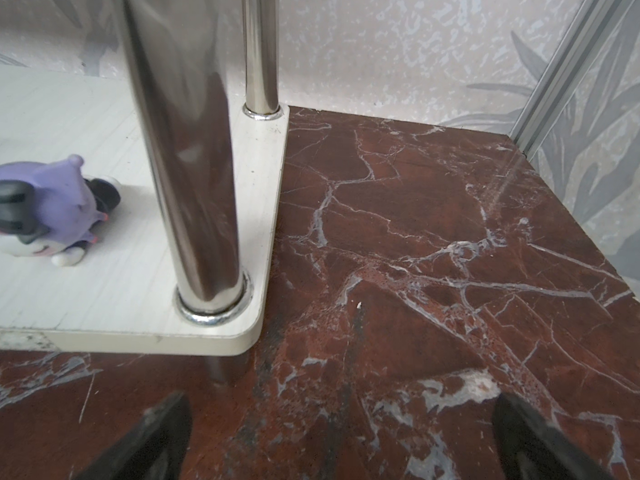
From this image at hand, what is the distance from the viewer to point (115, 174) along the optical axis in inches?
6.92

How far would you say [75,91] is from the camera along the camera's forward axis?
0.23m

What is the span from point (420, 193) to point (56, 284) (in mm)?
280

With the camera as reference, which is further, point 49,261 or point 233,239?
point 49,261

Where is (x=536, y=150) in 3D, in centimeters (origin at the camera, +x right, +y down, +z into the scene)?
(32.4, -12.5, 43.8)

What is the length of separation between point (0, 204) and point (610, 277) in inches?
15.60

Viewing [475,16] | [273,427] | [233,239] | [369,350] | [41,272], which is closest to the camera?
[233,239]

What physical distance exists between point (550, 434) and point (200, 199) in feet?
0.34

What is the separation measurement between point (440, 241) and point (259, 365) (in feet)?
0.58

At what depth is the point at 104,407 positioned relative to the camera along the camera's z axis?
0.16m

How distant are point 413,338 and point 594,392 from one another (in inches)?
4.69

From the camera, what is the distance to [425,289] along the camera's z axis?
0.23m

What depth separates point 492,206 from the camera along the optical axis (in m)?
0.31

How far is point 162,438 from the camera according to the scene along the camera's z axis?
83mm

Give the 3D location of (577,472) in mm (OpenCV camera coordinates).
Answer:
(53, 44, 61)

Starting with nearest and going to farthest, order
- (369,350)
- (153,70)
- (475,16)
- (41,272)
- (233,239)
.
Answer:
(153,70)
(233,239)
(41,272)
(369,350)
(475,16)

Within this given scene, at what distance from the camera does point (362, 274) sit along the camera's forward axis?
23.4 cm

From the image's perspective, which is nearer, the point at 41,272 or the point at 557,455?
the point at 557,455

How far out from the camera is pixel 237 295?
128 mm

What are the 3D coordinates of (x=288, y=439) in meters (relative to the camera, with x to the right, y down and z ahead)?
(-0.016, 0.094, 0.160)

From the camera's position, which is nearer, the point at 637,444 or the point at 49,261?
the point at 49,261

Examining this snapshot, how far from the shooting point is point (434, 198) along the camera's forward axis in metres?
0.31

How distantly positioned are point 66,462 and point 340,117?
37.7cm
